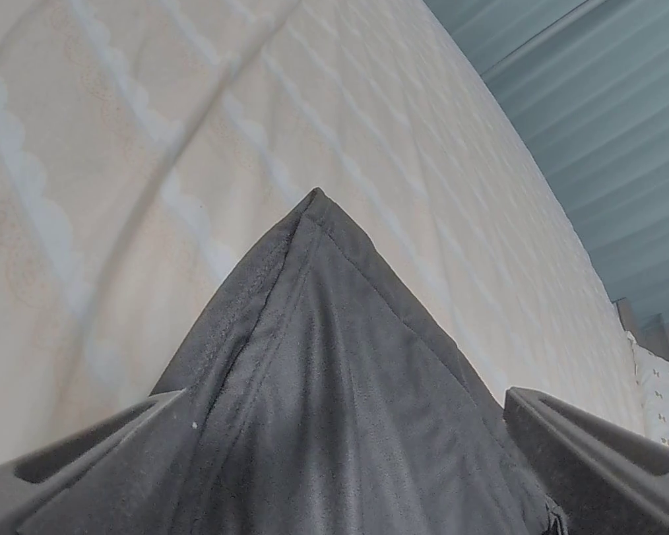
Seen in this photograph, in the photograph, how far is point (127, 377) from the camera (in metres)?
0.127

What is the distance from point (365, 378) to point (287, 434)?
6.2 centimetres

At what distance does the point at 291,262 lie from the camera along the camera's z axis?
200 millimetres

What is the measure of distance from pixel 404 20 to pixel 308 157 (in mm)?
616

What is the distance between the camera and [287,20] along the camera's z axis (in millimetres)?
308

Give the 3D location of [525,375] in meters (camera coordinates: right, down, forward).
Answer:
(0.222, 0.131, 0.364)

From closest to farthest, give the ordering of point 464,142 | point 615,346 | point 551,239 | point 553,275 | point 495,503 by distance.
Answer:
point 495,503
point 464,142
point 553,275
point 551,239
point 615,346

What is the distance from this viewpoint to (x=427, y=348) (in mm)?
250

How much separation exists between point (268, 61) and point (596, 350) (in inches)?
34.54

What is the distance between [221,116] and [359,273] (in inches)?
5.52

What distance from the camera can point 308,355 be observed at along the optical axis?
0.184 m

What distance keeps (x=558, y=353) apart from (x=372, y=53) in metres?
0.532

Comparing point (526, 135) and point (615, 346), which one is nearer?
point (615, 346)

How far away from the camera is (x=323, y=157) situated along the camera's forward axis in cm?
26.2

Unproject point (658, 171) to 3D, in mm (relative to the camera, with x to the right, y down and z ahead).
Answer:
(1313, -354, 1014)

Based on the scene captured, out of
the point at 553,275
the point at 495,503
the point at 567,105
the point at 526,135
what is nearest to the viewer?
the point at 495,503

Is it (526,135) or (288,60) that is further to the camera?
(526,135)

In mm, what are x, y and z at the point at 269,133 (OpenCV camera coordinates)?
(-47, -95, 231)

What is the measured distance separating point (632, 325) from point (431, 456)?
1779mm

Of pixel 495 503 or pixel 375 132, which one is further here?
pixel 375 132

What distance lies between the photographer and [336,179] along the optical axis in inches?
10.32

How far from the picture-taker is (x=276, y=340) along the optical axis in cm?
17.7

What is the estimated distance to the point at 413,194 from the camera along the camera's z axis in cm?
33.3
